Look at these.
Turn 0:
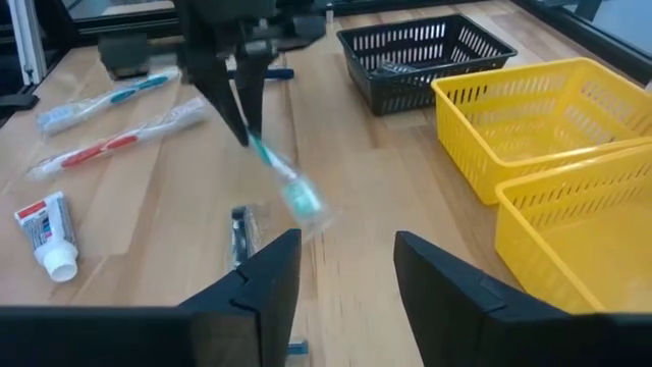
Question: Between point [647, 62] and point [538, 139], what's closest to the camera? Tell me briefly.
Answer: The nearer to the camera, of point [647, 62] and point [538, 139], is point [538, 139].

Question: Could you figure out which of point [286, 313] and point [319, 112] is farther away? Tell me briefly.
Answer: Out of point [286, 313] and point [319, 112], the one further from the camera is point [319, 112].

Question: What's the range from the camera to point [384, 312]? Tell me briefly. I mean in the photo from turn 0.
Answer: Measured from the camera, point [384, 312] is 0.208m away.

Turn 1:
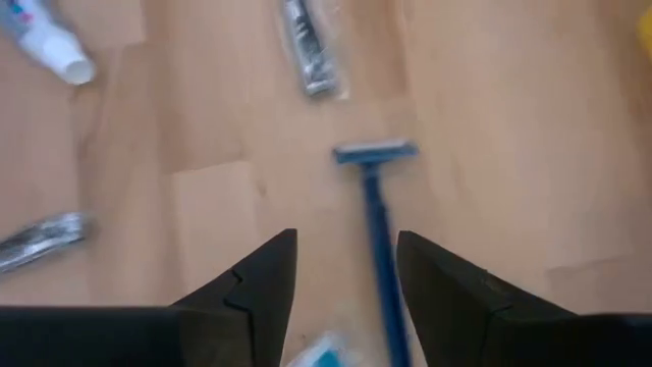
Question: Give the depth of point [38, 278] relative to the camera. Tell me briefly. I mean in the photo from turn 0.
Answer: In camera coordinates, point [38, 278] has a depth of 0.237m.

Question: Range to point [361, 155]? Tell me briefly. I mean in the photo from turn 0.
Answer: The range from the camera to point [361, 155] is 0.309m.

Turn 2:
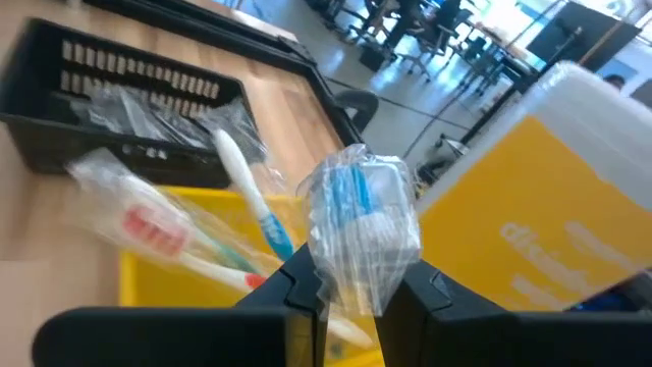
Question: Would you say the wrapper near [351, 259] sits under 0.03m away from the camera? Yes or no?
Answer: No

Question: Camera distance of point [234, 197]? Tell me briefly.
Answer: From where the picture was taken, point [234, 197] is about 0.205m away.

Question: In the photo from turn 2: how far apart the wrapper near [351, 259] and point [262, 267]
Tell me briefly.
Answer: Measured point to point, the wrapper near [351, 259] and point [262, 267] are 0.131m apart.

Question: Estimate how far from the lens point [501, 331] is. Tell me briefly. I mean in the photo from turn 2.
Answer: Looking through the camera, point [501, 331] is about 0.038m away.

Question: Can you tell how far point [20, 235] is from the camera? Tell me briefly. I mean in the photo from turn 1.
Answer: The depth of point [20, 235] is 0.164m.

